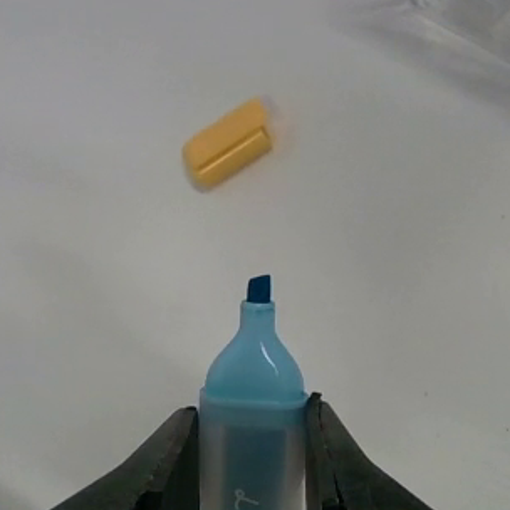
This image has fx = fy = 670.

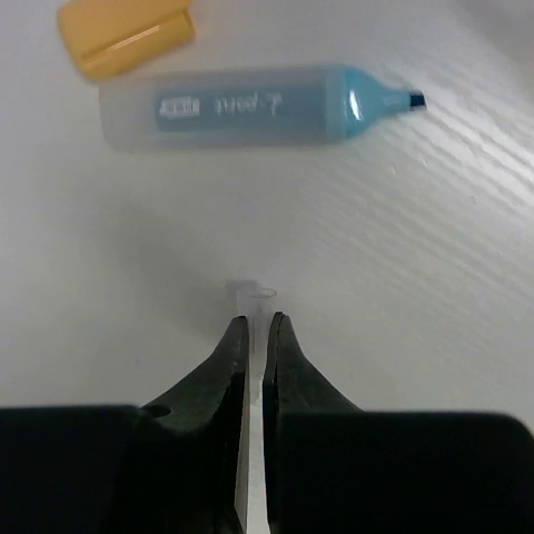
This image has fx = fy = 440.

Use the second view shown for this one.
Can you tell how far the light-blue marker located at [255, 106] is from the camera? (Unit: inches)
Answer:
5.3
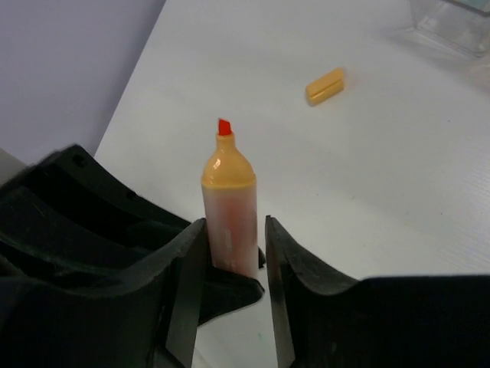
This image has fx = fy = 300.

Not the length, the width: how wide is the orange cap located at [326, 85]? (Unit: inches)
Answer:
0.9
